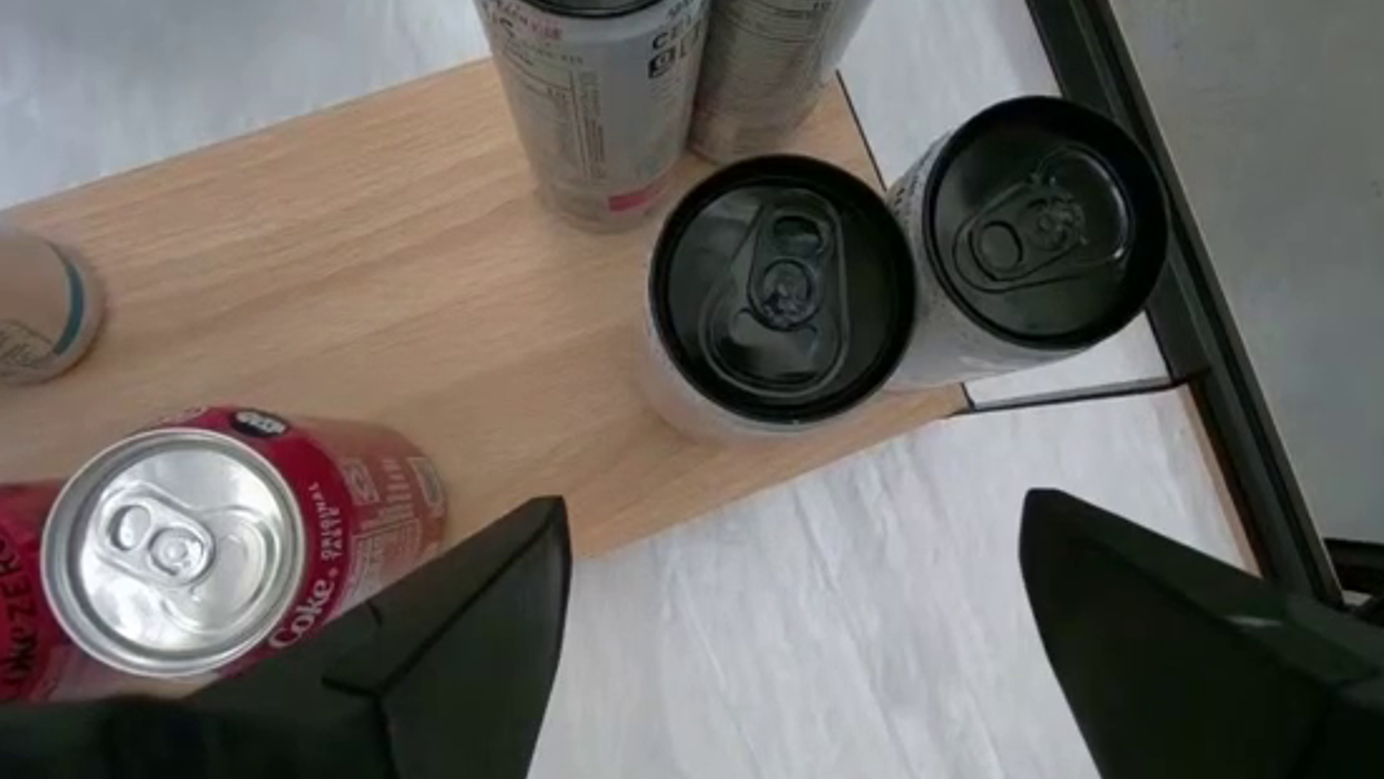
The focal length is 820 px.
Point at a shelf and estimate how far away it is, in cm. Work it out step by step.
Pixel: (373, 282)
Endpoints: (434, 453), (478, 64)
Size in pixels = sqrt((478 - 434)^2 + (453 - 64)^2) = 391 px
Actual size ≈ 15.0 cm
Distance from the camera = focal length * actual size / size in pixels = 820 * 15.0 / 391 = 31.5 cm
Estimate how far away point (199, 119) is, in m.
0.344
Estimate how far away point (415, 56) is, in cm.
35.6
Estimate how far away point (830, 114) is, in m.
0.325
